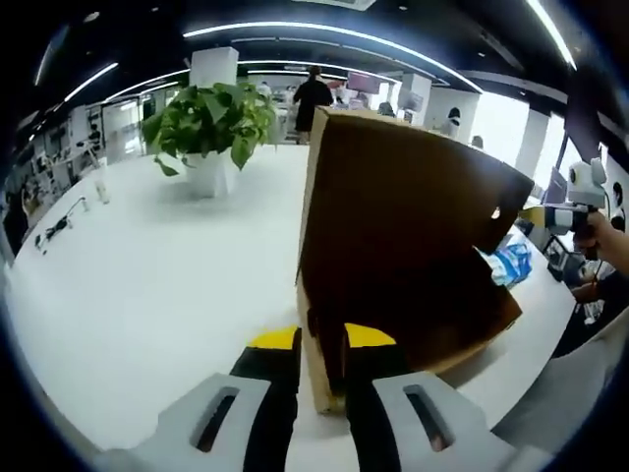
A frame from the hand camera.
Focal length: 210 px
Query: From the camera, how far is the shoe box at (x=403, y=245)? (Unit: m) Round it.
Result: It's 0.23 metres away.
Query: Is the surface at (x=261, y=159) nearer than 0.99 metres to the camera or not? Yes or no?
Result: Yes.
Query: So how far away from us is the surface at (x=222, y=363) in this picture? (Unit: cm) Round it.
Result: Looks like 19 centimetres.
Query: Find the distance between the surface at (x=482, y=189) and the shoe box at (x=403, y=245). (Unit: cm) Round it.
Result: They're about 13 centimetres apart.
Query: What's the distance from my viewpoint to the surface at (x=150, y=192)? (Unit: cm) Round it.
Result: The surface at (x=150, y=192) sits about 49 centimetres away.
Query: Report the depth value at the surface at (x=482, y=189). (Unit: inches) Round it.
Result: 8 inches or so.
